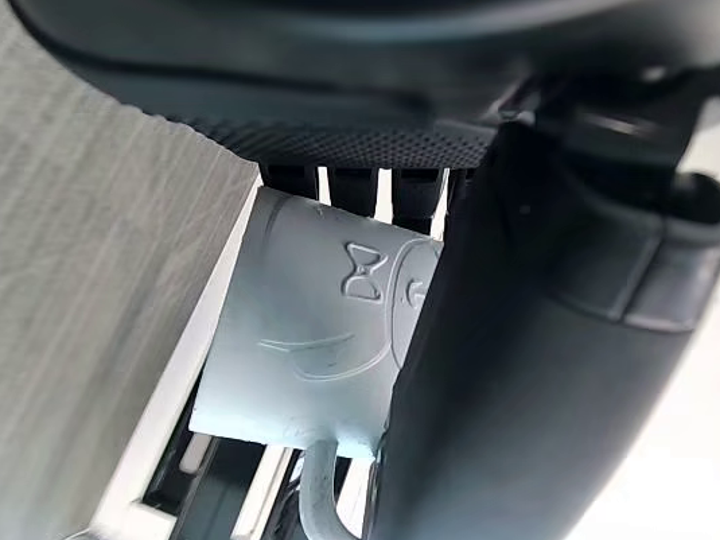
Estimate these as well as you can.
Q1. What's the range from the camera to the spot at (312,148)? Use metres.
A1. About 0.090 meters.

Q2. Does the gap between the lens and the spot at (358,226) exceed 0.26 meters? True or false?
A2. False

Q3. What's farther from the viewpoint: the spot at (335,533) or the spot at (582,135)?
A3. The spot at (335,533).

Q4. Give me the range from the camera to the spot at (263,361). Use metres.
A4. The spot at (263,361) sits about 0.100 meters away.

Q5. Which sits closer to the camera, the spot at (311,230) or the spot at (452,309), in this frame?
A5. The spot at (452,309) is closest.

Q6. What's the as-the-crow-flies distance from the spot at (582,135) to the spot at (312,148)? Use metres.
A6. About 0.060 meters.

